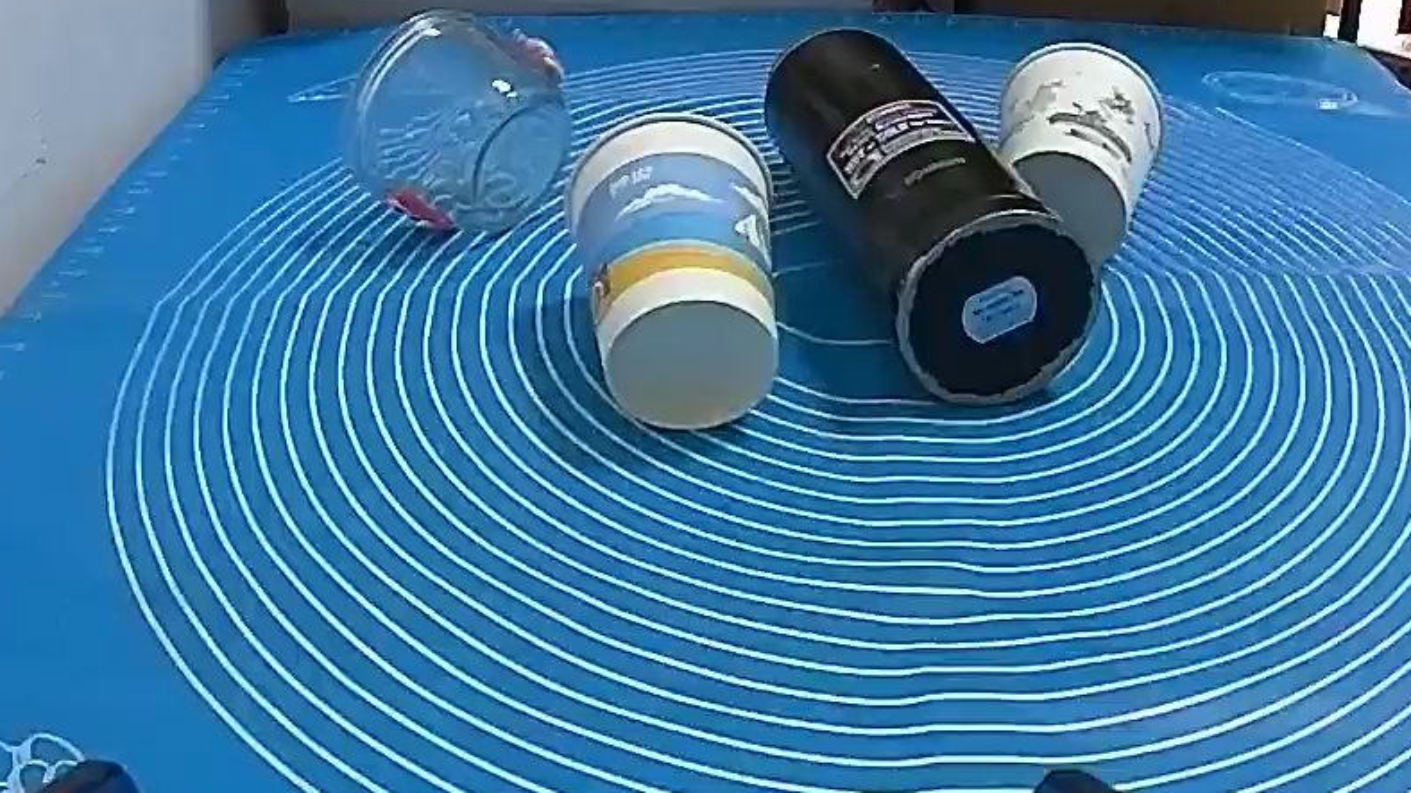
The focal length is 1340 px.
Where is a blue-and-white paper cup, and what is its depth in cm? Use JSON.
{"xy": [675, 272], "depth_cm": 38.1}
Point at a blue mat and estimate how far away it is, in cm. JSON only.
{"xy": [765, 690], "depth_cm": 31.5}
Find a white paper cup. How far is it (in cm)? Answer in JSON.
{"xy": [1078, 135], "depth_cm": 45.1}
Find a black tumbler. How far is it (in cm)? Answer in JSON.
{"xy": [935, 219], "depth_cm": 38.4}
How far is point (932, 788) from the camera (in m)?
0.287
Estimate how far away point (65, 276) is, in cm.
52.1
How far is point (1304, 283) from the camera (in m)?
0.458
